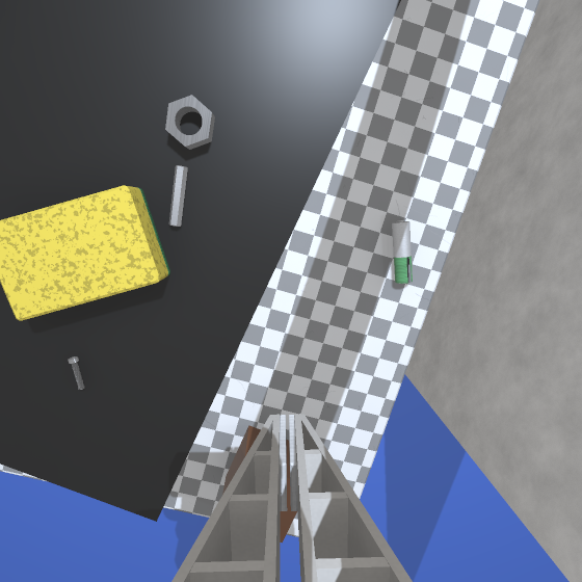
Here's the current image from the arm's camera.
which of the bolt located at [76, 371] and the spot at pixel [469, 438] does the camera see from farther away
the spot at pixel [469, 438]
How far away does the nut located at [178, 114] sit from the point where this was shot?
about 0.311 meters
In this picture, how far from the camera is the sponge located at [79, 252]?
about 0.303 meters
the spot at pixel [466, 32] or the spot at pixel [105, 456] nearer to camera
the spot at pixel [466, 32]
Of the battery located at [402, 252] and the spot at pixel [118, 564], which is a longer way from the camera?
the spot at pixel [118, 564]
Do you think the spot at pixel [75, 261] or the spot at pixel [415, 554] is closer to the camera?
the spot at pixel [75, 261]
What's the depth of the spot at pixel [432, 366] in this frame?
about 0.924 meters
